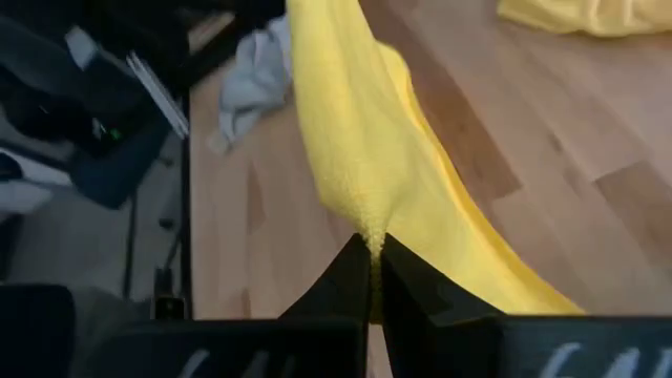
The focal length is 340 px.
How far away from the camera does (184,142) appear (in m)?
0.58

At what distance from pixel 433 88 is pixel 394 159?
261mm

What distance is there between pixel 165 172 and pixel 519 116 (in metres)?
2.04

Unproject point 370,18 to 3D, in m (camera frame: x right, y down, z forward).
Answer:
(0.038, -0.232, 0.456)

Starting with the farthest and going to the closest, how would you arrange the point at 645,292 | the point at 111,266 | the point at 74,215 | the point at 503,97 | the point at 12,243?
the point at 12,243 → the point at 74,215 → the point at 111,266 → the point at 503,97 → the point at 645,292

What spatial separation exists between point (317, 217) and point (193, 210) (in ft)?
0.73

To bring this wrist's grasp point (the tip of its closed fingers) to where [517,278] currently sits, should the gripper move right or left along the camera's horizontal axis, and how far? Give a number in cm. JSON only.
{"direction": "right", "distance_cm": 12.2}

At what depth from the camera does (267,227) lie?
1.359 feet

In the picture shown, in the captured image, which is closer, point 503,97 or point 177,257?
point 503,97

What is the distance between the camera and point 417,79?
382 millimetres

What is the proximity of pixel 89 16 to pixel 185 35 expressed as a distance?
154 mm

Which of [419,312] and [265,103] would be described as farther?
[265,103]

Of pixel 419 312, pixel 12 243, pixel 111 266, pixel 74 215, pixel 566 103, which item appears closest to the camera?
pixel 419 312

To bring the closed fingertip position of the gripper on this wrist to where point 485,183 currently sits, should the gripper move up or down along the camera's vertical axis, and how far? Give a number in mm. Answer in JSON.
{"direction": "up", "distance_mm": 25}

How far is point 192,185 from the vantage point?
520mm

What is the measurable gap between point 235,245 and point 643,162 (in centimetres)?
41.0

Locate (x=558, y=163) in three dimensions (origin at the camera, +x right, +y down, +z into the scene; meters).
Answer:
(0.179, -0.023, 0.279)

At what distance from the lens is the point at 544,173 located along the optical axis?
282 millimetres

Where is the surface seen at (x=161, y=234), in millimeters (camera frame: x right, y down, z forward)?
(-965, 234, 1810)

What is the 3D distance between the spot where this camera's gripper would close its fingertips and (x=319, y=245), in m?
0.26

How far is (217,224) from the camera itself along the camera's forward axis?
46.0cm

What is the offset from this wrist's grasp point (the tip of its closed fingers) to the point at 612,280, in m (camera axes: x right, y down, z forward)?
(0.179, 0.045, 0.127)

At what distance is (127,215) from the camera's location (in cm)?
204.6

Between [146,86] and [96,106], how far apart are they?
20.2cm

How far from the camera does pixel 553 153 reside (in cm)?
28.3

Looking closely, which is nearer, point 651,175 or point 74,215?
point 651,175

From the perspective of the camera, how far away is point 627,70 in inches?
10.95
